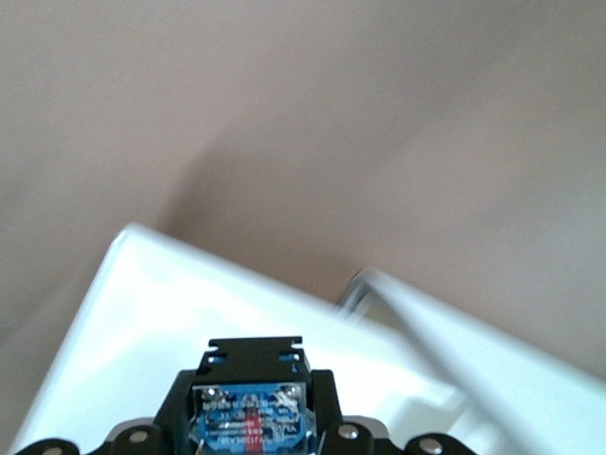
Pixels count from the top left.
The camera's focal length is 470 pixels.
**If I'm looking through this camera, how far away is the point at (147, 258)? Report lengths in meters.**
Roughly 0.223 meters from the viewpoint.

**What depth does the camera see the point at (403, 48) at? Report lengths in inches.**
The point at (403, 48) sits about 12.3 inches away.

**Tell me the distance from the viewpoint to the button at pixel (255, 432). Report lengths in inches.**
Its depth is about 5.4 inches.

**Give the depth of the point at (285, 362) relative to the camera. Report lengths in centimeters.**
Approximately 15.3 centimeters.

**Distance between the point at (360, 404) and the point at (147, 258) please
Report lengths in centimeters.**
13.9 centimeters

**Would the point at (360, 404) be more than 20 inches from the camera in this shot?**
No.

